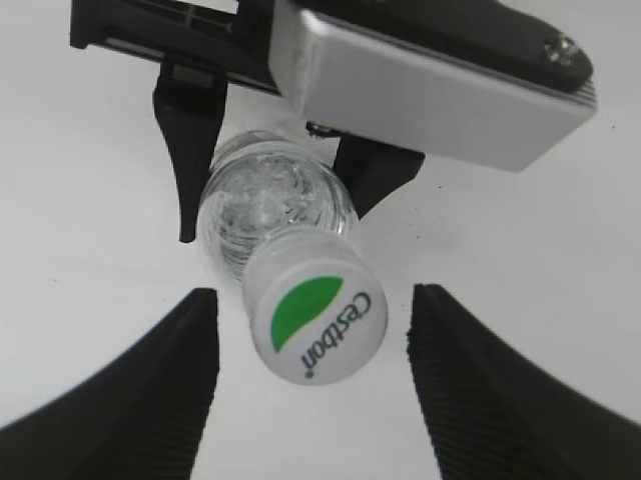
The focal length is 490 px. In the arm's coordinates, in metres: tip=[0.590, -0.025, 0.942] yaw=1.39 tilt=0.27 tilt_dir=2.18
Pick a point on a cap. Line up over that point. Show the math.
Cap: at (316, 320)
Spot straight below the gripper: (318, 324)
Gap right in the image ≈ -0.002 m
Gap up in the image ≈ 0.003 m
Image right, in the arm's axes = (cos(yaw), sin(yaw)) = (cos(1.39), sin(1.39)) = (0.180, 0.984)
Image up, in the arm's axes = (-sin(yaw), cos(yaw)) = (-0.984, 0.180)
Move = gap right × image right + gap up × image up = -0.002 × (0.180, 0.984) + 0.003 × (-0.984, 0.180) = (-0.003, -0.001) m
New position = tip + move = (0.590, -0.025) + (-0.003, -0.001) = (0.587, -0.026) m
Distance to move = √((-0.003)² + (-0.001)²) = 0.003 m
Lined up before moving (within 0.02 m)? 0.003 < 0.02, so yes
